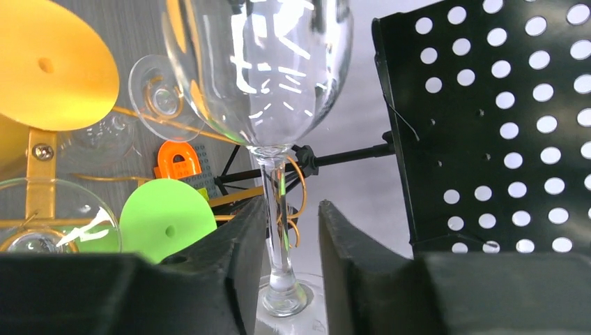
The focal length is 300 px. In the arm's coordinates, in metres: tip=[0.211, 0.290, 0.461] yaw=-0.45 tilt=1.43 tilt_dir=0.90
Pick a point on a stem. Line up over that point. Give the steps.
Stem: at (286, 299)
Spot straight below the gripper: (157, 228)
Offset right in the image ≈ 0.021 m
Offset up in the image ≈ -0.044 m
Image right, in the arm's axes = (cos(yaw), sin(yaw)) = (cos(-0.45), sin(-0.45)) = (0.900, -0.435)
Image up, in the arm's axes = (-sin(yaw), cos(yaw)) = (0.435, 0.900)
Move = offset right * image right + offset up * image up = 0.021 * (0.900, -0.435) + (-0.044) * (0.435, 0.900) = (0.000, -0.049) m
Goal = tip + move = (0.211, 0.290) + (0.000, -0.049) = (0.211, 0.241) m
Length of the move = sqrt(0.000^2 + (-0.049)^2) = 0.049 m
Lined up to begin with (within 0.02 m)? 0.049 >= 0.02, so no
